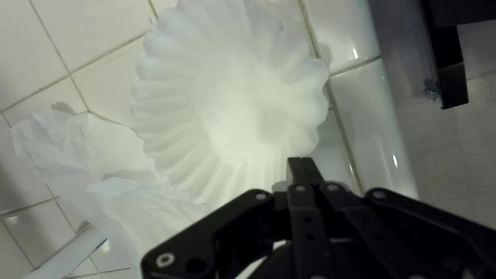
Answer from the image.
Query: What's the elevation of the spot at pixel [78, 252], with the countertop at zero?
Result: 48 millimeters.
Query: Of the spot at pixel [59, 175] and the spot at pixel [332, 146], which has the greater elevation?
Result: The spot at pixel [59, 175].
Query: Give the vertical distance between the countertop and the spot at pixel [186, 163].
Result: 54 millimeters.
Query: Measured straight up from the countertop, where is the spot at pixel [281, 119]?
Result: 26 millimeters.
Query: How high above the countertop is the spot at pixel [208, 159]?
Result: 45 millimeters.
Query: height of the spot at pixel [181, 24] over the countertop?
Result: 50 millimeters.
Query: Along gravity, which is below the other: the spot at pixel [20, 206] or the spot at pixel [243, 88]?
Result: The spot at pixel [20, 206].
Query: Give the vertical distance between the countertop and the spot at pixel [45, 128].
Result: 24 millimeters.
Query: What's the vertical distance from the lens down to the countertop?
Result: 228 millimeters.
